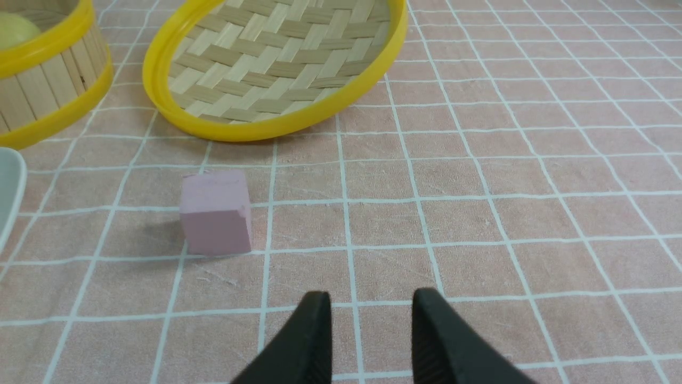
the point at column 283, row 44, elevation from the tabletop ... 26 mm
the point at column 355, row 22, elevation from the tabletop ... 51 mm
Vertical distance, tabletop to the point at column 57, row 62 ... 47 mm
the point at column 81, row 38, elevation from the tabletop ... 51 mm
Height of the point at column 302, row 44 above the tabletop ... 30 mm
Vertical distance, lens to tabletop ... 216 mm
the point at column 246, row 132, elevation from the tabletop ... 17 mm
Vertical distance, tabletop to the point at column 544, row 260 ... 0 mm
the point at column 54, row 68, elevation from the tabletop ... 44 mm
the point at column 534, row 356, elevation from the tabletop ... 0 mm
